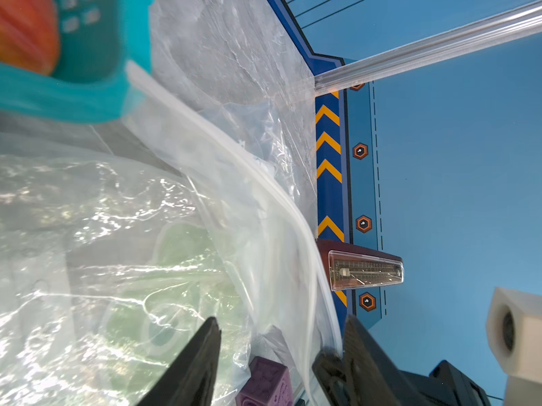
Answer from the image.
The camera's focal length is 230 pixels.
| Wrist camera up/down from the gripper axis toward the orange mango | up |
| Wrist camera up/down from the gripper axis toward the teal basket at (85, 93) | up |
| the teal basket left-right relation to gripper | left |
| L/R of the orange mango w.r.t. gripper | left |
